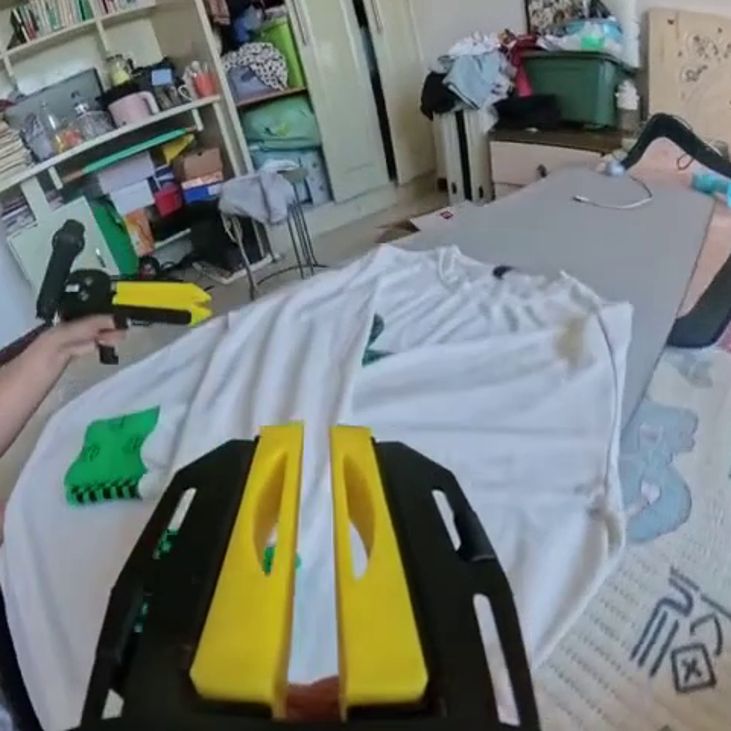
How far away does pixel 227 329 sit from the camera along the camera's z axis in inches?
23.47

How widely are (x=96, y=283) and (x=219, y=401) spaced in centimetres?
21.4

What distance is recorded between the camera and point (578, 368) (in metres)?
0.422

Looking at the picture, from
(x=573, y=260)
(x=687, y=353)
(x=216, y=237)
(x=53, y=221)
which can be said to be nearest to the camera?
(x=687, y=353)

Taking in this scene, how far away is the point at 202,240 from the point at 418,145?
4.918 ft

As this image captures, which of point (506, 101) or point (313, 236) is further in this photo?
point (313, 236)

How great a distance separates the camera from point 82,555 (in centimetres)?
30.8

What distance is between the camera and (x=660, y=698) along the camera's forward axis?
6.97 inches

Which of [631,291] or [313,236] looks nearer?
[631,291]

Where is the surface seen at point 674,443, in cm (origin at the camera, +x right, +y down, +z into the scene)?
(28.5, 5.9, 33.6)

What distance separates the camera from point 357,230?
2499 millimetres

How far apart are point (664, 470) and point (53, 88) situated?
2766 mm

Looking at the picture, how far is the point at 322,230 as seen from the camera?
2567 millimetres

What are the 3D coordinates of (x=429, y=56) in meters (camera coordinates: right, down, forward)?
(0.442, -1.931, 2.344)

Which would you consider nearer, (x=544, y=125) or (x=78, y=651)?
(x=78, y=651)

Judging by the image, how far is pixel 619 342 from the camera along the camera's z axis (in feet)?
1.399

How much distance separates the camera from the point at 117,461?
1.224ft

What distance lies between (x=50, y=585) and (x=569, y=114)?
2.234 meters

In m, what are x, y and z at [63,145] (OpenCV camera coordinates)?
(-1.350, -1.094, 1.564)

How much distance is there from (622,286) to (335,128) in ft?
7.239

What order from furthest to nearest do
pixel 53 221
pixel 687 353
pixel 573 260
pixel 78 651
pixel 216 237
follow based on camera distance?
pixel 216 237 > pixel 53 221 > pixel 573 260 > pixel 687 353 > pixel 78 651

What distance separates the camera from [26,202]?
159.2cm

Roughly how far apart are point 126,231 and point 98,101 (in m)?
0.723
